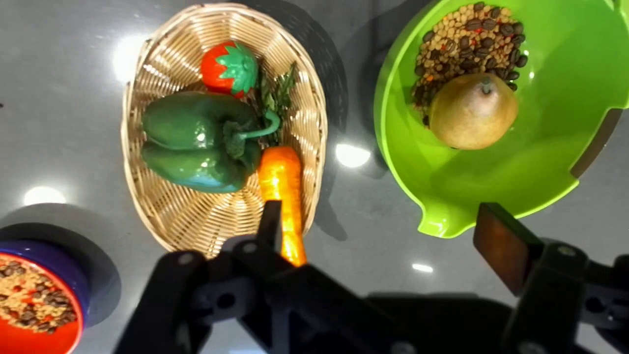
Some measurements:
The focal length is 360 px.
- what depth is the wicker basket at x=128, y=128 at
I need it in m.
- 0.274 meters
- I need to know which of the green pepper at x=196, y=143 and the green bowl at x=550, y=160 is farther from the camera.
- the green bowl
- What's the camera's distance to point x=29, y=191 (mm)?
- 350 millimeters
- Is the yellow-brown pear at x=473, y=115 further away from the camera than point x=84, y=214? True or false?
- false
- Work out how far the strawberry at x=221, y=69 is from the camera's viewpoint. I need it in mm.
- 272 millimeters
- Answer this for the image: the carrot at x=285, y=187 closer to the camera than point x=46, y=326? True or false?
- true
